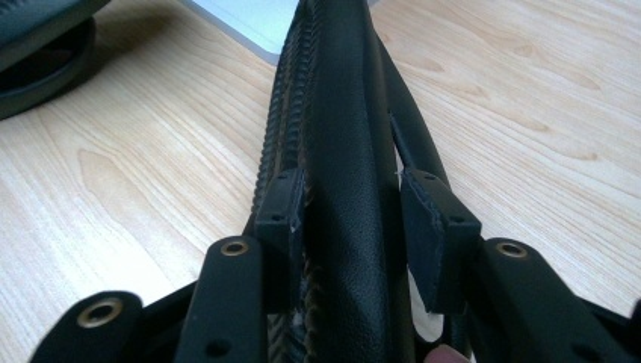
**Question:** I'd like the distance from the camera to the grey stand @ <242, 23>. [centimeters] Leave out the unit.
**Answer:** 26.3

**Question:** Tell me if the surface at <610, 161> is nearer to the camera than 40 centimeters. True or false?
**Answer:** true

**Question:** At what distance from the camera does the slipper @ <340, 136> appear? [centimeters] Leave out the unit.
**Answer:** 12.4

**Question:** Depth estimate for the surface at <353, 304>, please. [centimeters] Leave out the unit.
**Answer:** 8.5

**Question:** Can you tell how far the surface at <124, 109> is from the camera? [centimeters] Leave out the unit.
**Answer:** 24.2

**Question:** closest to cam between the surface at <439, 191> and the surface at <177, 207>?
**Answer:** surface at <439, 191>

